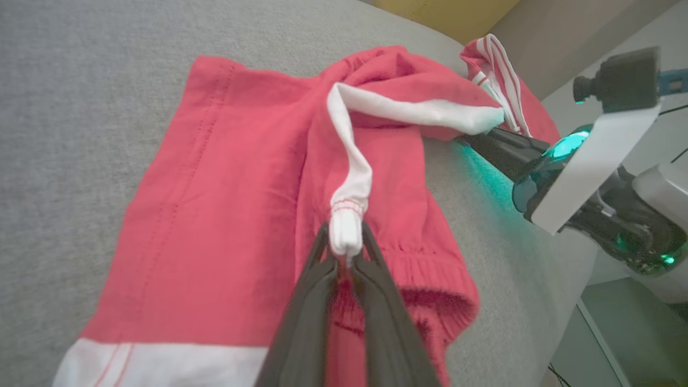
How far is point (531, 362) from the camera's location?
21.3cm

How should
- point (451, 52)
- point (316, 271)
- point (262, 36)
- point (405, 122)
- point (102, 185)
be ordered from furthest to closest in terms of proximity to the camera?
point (451, 52), point (262, 36), point (405, 122), point (102, 185), point (316, 271)

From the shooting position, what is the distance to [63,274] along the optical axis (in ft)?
0.274

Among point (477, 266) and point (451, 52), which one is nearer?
point (477, 266)

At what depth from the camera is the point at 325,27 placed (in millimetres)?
237

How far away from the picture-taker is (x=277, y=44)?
187mm

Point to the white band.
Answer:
(346, 230)

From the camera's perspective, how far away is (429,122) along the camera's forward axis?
15.4cm

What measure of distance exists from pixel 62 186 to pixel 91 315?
0.049m

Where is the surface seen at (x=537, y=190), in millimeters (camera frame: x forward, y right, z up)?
(187, 141, 11)

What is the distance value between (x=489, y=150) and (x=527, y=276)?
12.5 centimetres

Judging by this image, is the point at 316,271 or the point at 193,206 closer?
the point at 316,271

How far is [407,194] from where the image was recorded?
0.122 meters

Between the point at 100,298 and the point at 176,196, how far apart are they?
4.3cm

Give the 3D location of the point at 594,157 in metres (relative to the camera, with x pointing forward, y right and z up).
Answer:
(0.154, 0.154, 0.029)

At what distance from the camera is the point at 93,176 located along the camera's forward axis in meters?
0.099

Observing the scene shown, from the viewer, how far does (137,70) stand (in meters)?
0.126

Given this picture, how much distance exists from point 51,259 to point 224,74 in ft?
0.340
